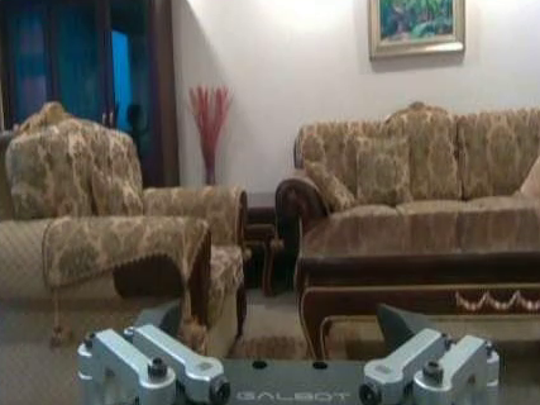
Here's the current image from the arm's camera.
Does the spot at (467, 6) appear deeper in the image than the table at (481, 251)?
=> yes
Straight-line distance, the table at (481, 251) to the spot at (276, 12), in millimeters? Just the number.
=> 2564
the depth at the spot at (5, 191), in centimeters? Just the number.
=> 167.4
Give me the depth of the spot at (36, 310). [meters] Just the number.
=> 1.655
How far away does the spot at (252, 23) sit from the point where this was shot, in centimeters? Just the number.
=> 362.9
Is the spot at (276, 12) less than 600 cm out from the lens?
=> yes
